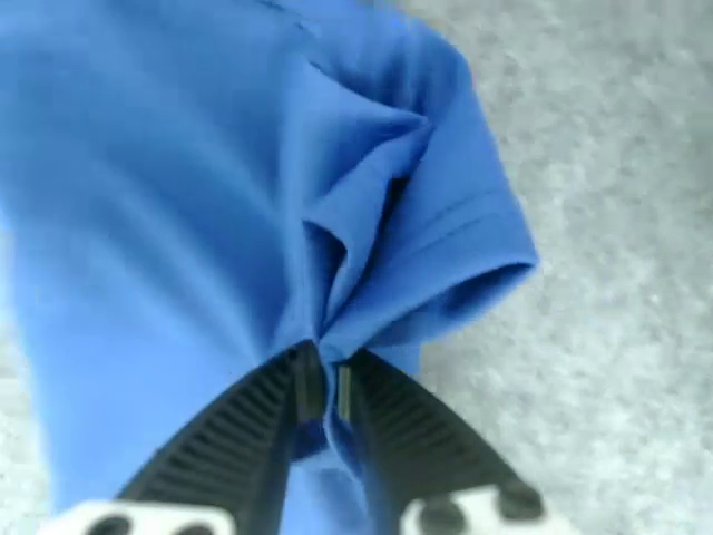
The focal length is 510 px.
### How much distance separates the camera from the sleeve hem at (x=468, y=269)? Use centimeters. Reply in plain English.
The camera is separated from the sleeve hem at (x=468, y=269) by 12.1 cm.

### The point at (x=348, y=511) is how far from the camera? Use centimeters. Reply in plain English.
From where the picture was taken, the point at (x=348, y=511) is about 16.3 cm away.

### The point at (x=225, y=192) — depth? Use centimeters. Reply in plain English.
The camera depth at the point at (x=225, y=192) is 15.5 cm.

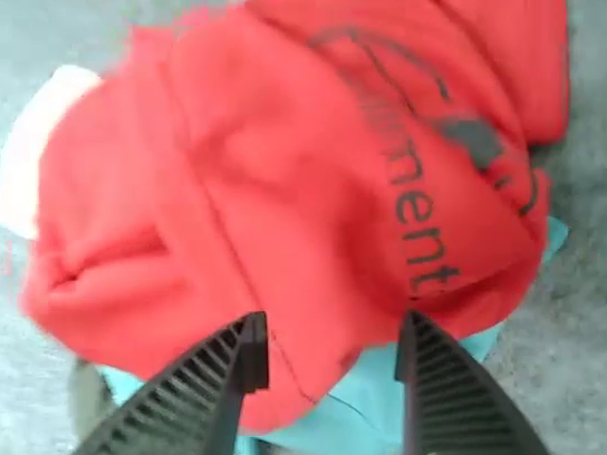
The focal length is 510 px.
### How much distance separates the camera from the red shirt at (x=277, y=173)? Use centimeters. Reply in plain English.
The camera is separated from the red shirt at (x=277, y=173) by 16.8 cm.

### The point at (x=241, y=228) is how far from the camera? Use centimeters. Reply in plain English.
From where the picture was taken, the point at (x=241, y=228) is about 16.5 cm away.

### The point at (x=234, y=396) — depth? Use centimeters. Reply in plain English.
The camera depth at the point at (x=234, y=396) is 10.9 cm.

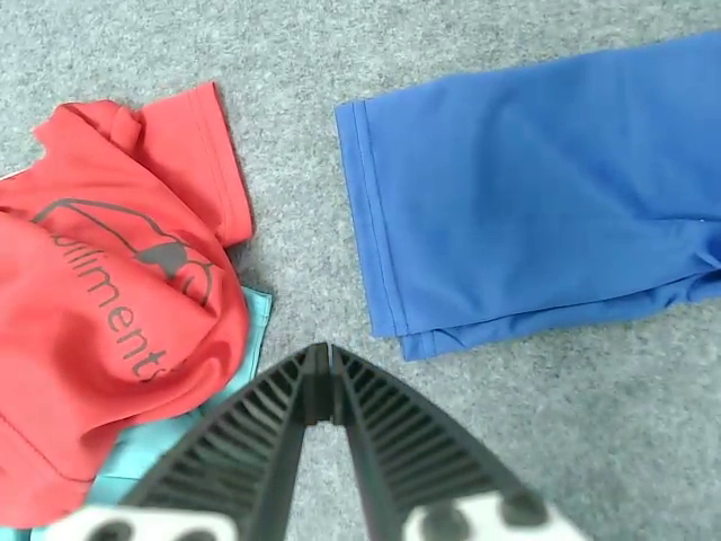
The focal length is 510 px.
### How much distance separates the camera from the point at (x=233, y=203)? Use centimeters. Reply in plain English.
The camera is separated from the point at (x=233, y=203) by 28.1 cm.

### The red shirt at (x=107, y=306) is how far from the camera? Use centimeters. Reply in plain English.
From where the picture was taken, the red shirt at (x=107, y=306) is about 22.7 cm away.

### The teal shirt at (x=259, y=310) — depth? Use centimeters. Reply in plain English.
The camera depth at the teal shirt at (x=259, y=310) is 26.9 cm.

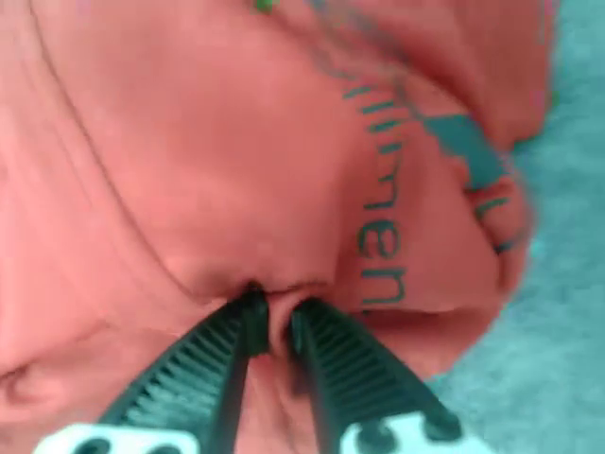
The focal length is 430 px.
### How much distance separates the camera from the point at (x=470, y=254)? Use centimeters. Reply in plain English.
The camera is separated from the point at (x=470, y=254) by 13.9 cm.

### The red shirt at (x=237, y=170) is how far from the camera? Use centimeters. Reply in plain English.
From where the picture was taken, the red shirt at (x=237, y=170) is about 13.2 cm away.

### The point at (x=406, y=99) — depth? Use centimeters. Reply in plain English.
The camera depth at the point at (x=406, y=99) is 13.3 cm.

